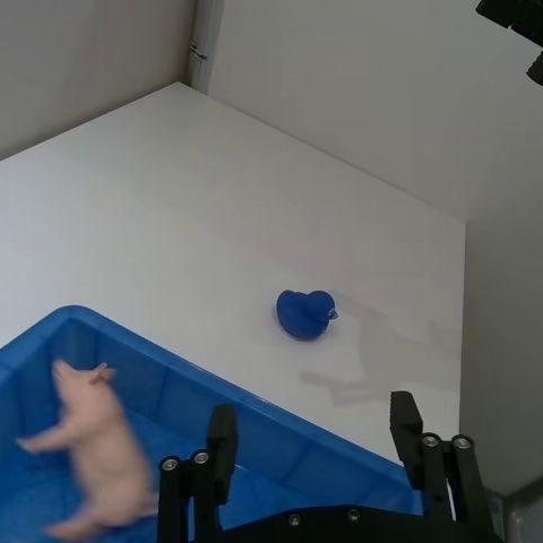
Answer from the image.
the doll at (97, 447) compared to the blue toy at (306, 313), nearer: the doll
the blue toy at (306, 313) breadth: 5.2 centimeters
